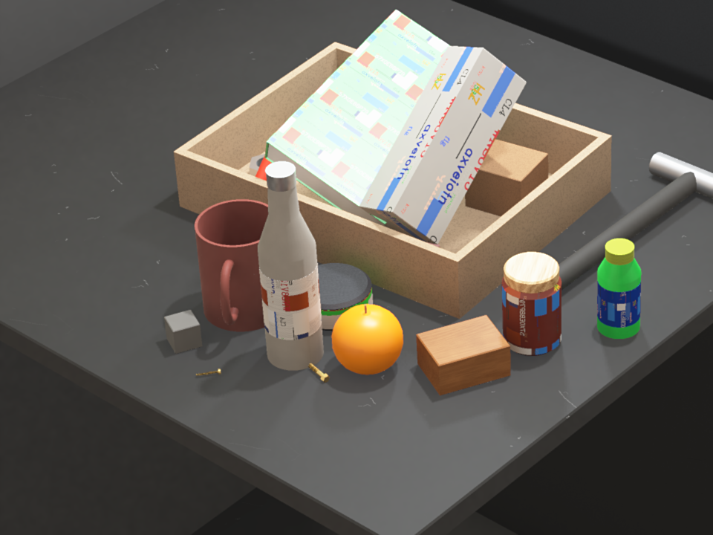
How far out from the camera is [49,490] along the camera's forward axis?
335.7 cm

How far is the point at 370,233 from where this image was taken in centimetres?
256.8

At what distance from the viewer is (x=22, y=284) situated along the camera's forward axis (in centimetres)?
264.1

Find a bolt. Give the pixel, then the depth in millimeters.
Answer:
[319,373], 2469 millimeters

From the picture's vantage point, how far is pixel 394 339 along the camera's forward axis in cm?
244.1

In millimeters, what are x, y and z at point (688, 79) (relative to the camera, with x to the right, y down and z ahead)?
(411, -233, 2928)

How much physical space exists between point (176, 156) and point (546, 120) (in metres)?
0.427

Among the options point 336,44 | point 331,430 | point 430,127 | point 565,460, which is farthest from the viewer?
point 565,460

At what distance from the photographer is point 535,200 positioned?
102.19 inches

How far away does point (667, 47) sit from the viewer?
2.928 m

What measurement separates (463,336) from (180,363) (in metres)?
0.303

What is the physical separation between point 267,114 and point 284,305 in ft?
1.449

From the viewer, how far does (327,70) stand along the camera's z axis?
113.73 inches

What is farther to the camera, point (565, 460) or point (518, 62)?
point (565, 460)

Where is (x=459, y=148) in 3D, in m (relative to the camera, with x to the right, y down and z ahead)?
(0.112, -0.129, 2.568)

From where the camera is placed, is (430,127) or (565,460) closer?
(430,127)

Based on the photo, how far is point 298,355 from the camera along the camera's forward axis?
247.5cm

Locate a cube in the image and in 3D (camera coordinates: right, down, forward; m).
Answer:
(183, 331), at (-0.184, 0.068, 2.507)

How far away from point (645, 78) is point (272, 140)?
1.814 feet
